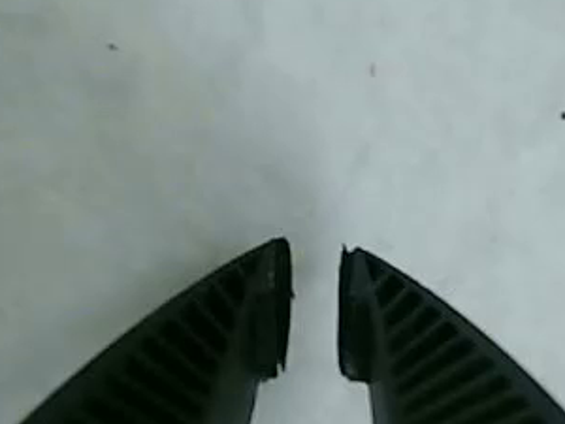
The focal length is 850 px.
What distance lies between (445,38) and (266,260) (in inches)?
1.87

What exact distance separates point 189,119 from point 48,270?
0.106ft

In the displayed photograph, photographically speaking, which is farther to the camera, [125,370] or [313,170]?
[313,170]

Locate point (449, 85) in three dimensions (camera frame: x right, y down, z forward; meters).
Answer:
(0.027, -0.021, 0.137)

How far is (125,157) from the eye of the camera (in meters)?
0.135

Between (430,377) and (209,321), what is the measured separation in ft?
0.094

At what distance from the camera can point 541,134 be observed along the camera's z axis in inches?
5.50

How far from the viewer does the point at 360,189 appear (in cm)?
13.9

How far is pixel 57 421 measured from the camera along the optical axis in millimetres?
94

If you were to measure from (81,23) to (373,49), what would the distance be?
0.148 feet

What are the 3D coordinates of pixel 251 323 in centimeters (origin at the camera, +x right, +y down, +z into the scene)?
(-0.4, 1.5, 11.4)

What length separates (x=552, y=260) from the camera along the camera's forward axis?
0.472 ft

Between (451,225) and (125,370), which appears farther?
(451,225)

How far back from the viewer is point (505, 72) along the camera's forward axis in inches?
5.40

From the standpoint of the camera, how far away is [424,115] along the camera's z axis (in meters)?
0.138

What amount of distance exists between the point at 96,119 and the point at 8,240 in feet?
0.075

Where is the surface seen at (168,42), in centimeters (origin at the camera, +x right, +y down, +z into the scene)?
(-1.7, -2.6, 13.2)

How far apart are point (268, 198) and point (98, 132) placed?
0.092 feet

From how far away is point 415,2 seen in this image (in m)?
0.134

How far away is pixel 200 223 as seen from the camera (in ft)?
0.453
